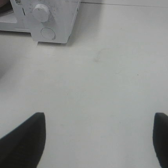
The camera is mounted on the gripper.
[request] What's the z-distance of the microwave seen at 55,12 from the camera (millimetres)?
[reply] 455 millimetres
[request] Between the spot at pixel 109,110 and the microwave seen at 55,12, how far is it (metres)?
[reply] 0.257 metres
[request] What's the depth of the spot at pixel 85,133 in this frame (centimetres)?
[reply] 37.6 centimetres
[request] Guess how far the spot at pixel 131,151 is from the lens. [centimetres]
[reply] 35.0 centimetres
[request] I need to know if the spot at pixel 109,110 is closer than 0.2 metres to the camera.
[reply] no
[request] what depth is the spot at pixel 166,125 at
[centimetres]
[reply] 10.0 centimetres
